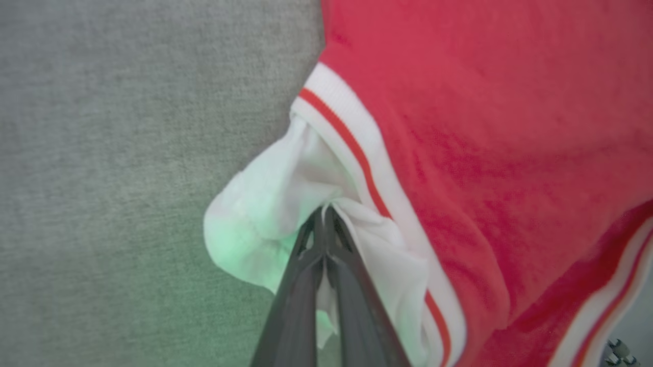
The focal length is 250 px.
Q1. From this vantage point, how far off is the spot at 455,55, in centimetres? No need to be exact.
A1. 11

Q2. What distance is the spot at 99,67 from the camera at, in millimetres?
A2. 88

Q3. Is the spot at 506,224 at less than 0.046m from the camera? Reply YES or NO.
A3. NO

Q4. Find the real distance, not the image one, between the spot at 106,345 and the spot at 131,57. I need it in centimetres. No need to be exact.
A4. 11

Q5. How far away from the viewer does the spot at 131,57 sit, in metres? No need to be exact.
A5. 0.09

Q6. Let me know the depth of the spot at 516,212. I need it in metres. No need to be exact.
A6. 0.11

